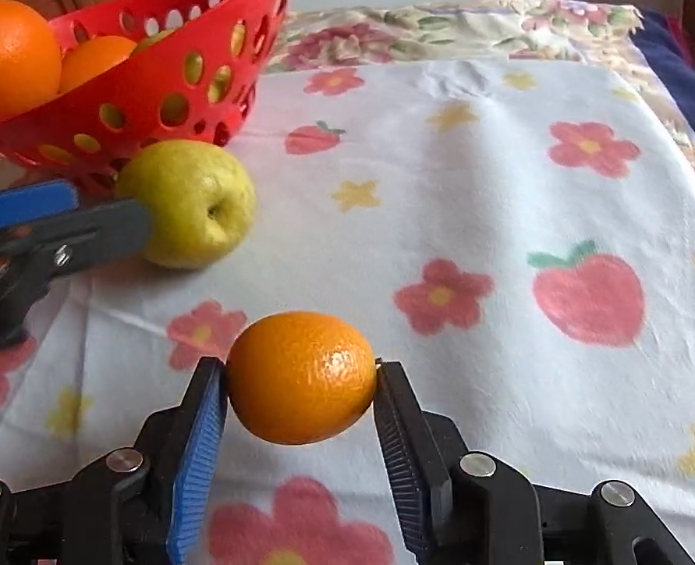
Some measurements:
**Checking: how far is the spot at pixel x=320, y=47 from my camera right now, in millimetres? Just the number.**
1015

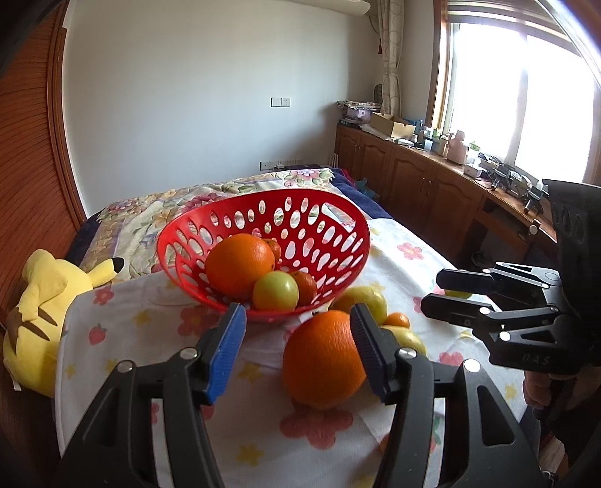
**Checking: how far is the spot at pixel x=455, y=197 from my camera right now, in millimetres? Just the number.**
1103

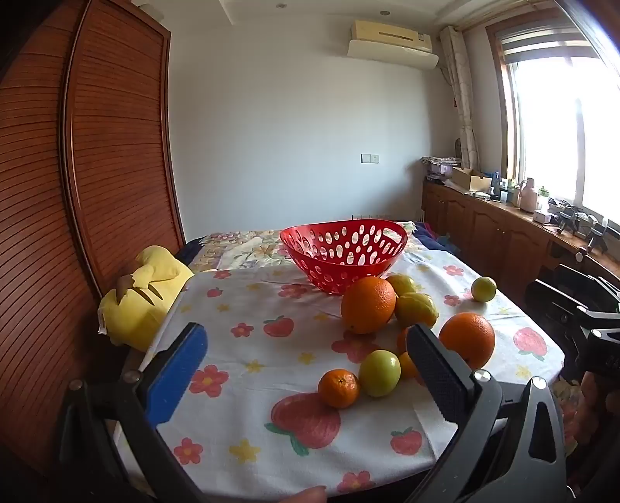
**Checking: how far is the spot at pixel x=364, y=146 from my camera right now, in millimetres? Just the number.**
1977

